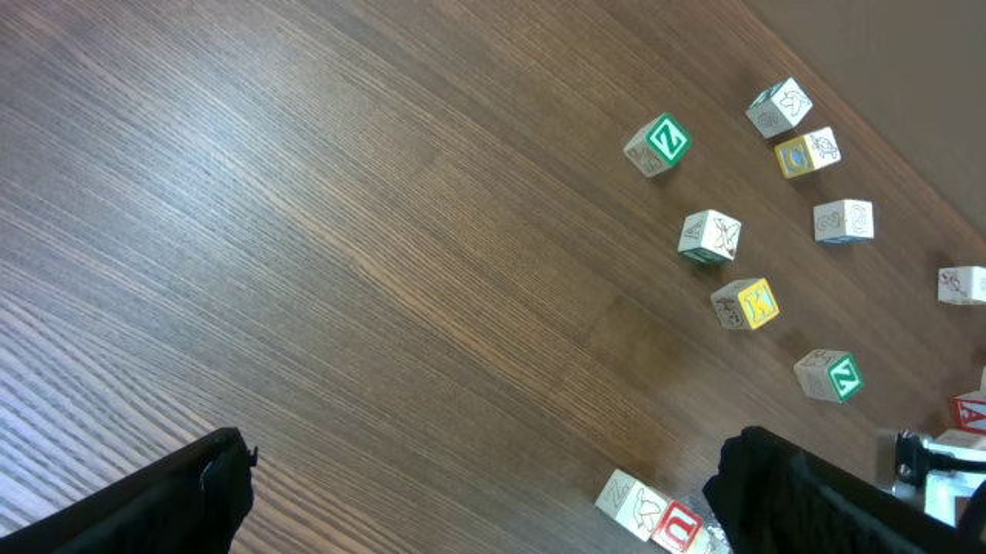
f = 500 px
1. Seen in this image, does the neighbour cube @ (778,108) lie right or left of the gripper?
right
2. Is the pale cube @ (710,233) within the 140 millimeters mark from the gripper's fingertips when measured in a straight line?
nope
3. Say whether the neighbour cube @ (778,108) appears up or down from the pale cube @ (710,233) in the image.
up
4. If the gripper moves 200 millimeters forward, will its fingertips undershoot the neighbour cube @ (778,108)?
yep
